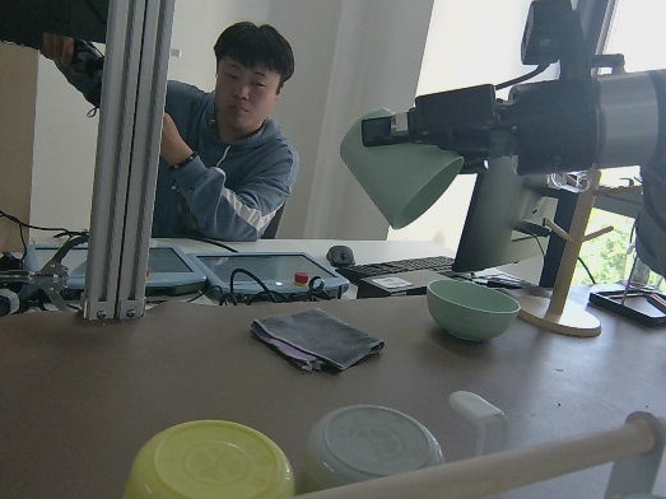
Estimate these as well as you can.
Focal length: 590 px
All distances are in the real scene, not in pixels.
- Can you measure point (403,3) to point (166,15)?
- Around 1983 millimeters.
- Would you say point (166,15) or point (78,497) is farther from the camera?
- Point (166,15).
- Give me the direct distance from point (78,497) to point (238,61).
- Around 1060 millimeters.
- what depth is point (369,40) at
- Around 2526 millimeters.
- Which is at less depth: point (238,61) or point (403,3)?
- Point (238,61).
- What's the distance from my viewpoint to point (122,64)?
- Around 612 millimeters.
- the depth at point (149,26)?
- Around 616 millimeters.
